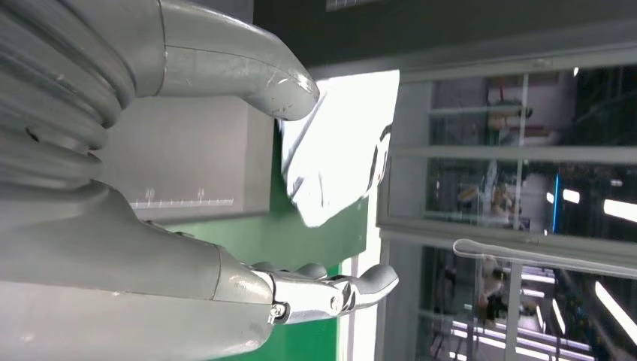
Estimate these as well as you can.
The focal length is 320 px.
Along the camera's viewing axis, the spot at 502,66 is 6.8 ft out.
